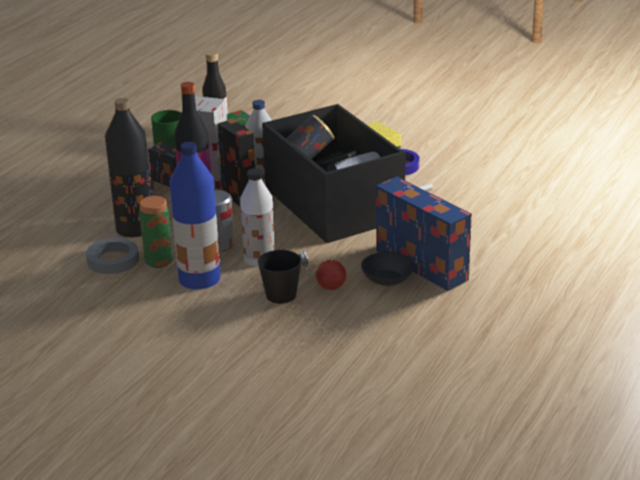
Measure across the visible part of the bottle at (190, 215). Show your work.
Real size ~ 8.4 cm
Opposite edges: (173, 217), (215, 214)
Size in pixels = sqrt((215 - 173)**2 + (217 - 214)**2) = 42 px
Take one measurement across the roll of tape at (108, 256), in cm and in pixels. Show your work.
Real size ~ 11.1 cm
Opposite edges: (86, 256), (138, 256)
Size in pixels = 138 - 86 = 52 px
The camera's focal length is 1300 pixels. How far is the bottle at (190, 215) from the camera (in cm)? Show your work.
Distance from the camera = focal length * real size / size in pixels = 1300 * 8.4 / 42 = 260.0 cm
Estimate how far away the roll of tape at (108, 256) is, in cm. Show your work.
Distance from the camera = focal length * real size / size in pixels = 1300 * 11.1 / 52 = 277.5 cm
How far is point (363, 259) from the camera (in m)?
2.717
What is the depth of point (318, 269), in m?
2.660
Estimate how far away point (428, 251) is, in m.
2.668
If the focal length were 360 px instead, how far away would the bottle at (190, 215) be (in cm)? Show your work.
Distance from the camera = focal length * real size / size in pixels = 360 * 8.4 / 42 = 72.0 cm
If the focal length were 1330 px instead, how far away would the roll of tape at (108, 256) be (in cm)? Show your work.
Distance from the camera = focal length * real size / size in pixels = 1330 * 11.1 / 52 = 283.9 cm
